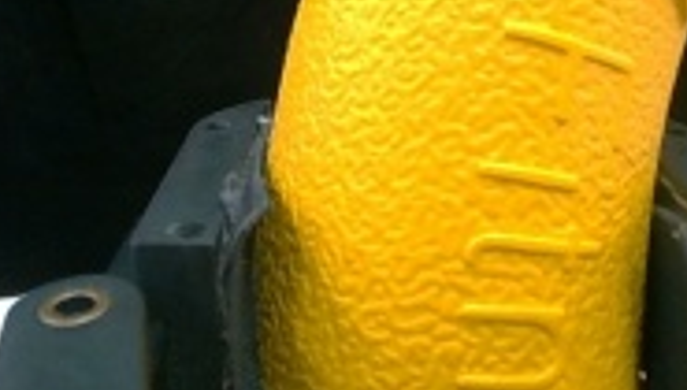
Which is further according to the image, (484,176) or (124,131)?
(124,131)

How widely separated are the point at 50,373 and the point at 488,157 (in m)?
0.041

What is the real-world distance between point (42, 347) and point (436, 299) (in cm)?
3.4

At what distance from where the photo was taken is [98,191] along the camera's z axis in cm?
138.1

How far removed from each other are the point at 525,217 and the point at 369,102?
0.018 metres

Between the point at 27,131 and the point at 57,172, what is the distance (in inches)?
3.42

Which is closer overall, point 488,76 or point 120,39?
point 488,76

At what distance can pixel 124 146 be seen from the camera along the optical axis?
52.57 inches

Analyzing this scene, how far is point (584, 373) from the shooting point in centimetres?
7.9

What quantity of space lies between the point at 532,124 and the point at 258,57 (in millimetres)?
1233

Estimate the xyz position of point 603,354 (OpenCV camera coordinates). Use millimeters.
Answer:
(26, 15, 80)

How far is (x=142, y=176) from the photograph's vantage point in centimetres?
137.2

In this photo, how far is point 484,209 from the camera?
2.95 inches

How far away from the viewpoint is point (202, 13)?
122.5 centimetres

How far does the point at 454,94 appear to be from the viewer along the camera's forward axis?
73 mm

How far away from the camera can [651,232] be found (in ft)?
0.274

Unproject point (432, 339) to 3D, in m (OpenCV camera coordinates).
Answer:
(0.009, 0.014, 0.078)

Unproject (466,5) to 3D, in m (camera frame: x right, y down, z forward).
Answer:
(0.011, -0.017, 0.072)

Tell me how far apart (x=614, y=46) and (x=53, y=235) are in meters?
1.457

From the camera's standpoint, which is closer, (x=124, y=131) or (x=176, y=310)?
(x=176, y=310)

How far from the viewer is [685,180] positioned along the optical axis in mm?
84
